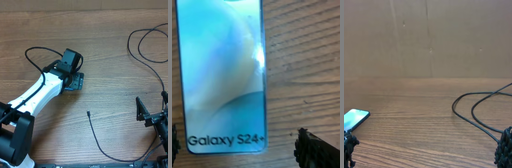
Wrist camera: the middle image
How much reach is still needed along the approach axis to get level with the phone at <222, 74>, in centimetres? 5.0 cm
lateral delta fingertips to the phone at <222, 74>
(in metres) 0.013 m left
